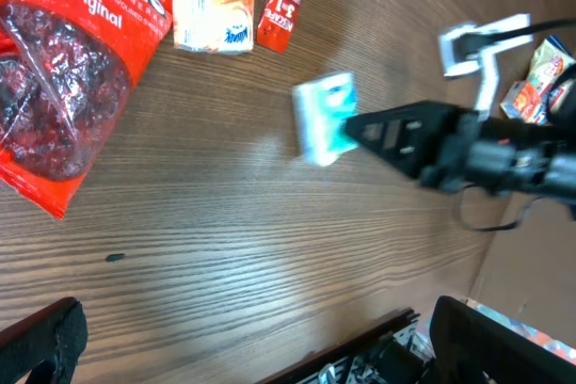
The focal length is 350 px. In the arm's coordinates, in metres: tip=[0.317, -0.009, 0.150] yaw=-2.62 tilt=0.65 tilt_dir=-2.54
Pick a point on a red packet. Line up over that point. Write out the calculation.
Red packet: at (275, 27)
Where the gripper would land: (98, 161)
Gap right in the image ≈ 0.139 m
Gap up in the image ≈ 0.081 m
Image right, in the arm's axes = (cos(yaw), sin(yaw)) = (cos(-2.62), sin(-2.62)) = (-0.867, -0.498)
Image up, in the arm's axes = (-sin(yaw), cos(yaw)) = (0.498, -0.867)
Move = gap right × image right + gap up × image up = 0.139 × (-0.867, -0.498) + 0.081 × (0.498, -0.867) = (-0.080, -0.139) m
New position = tip + move = (0.317, -0.009) + (-0.080, -0.139) = (0.237, -0.148) m
Length of the move = √((-0.080)² + (-0.139)²) = 0.160 m
Lined up to begin with (within 0.02 m)? 0.160 ≥ 0.02, so no
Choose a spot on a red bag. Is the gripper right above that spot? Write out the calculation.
Red bag: at (31, 64)
Where the gripper would land: (98, 161)
Gap right in the image ≈ -0.030 m
Gap up in the image ≈ 0.061 m
Image right, in the arm's axes = (cos(yaw), sin(yaw)) = (cos(-2.62), sin(-2.62)) = (-0.867, -0.498)
Image up, in the arm's axes = (-sin(yaw), cos(yaw)) = (0.498, -0.867)
Move = gap right × image right + gap up × image up = -0.030 × (-0.867, -0.498) + 0.061 × (0.498, -0.867) = (0.056, -0.038) m
New position = tip + move = (0.317, -0.009) + (0.056, -0.038) = (0.373, -0.047) m
Length of the move = √(0.056² + (-0.038)²) = 0.068 m
Lined up (within 0.02 m)? 0.068 ≥ 0.02, so no
